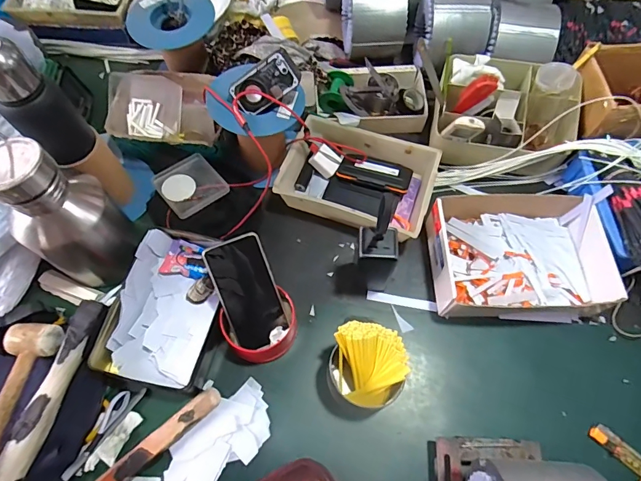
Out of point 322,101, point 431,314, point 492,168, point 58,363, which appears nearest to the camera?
point 58,363

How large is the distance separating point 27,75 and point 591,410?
0.853 metres

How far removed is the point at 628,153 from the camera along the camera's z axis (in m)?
0.630

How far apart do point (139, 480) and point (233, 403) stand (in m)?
0.146

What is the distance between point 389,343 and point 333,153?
362 mm

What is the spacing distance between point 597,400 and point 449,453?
0.235 m

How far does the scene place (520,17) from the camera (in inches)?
28.09

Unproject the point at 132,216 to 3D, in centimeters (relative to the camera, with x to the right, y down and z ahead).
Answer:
(-32.0, -4.0, 69.1)

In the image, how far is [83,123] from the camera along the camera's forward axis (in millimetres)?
573

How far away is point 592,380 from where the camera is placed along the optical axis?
583mm

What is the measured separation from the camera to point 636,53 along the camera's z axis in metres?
0.685

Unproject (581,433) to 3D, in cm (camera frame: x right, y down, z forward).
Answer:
(35.7, 26.5, 55.5)

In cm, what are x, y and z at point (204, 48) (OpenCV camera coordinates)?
(-22.5, -37.2, 78.7)

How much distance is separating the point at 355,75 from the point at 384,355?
540mm

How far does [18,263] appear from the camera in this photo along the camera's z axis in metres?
0.587

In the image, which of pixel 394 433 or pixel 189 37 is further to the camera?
pixel 189 37

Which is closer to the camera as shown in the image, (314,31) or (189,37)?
(189,37)

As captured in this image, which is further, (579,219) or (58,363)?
(579,219)

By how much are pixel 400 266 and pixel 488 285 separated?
0.136 meters

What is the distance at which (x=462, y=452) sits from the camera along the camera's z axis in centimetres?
51.8

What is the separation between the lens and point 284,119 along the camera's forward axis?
63.2 centimetres

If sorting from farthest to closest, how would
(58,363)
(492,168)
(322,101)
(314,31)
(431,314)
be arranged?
(314,31) → (322,101) → (492,168) → (431,314) → (58,363)

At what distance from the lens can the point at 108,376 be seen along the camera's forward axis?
565 mm
